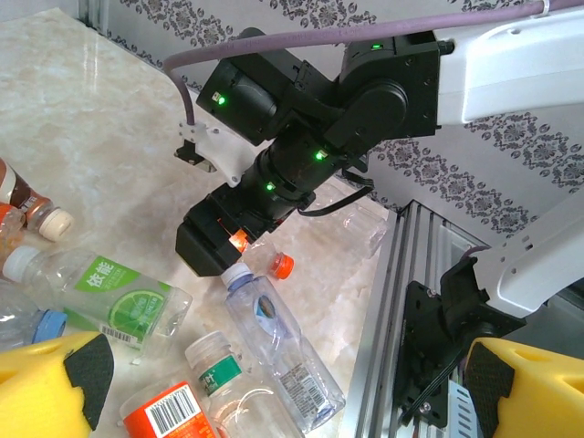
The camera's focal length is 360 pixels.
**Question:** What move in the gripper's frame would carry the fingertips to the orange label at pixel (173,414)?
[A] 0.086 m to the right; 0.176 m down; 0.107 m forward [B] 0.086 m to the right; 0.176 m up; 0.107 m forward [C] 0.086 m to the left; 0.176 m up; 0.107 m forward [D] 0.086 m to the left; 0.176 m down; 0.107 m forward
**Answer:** D

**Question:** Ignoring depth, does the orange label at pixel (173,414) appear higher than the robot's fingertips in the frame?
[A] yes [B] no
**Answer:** B

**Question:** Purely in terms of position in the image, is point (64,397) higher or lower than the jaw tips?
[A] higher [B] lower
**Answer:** B

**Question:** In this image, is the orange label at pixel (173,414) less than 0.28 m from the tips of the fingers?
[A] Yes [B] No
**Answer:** A

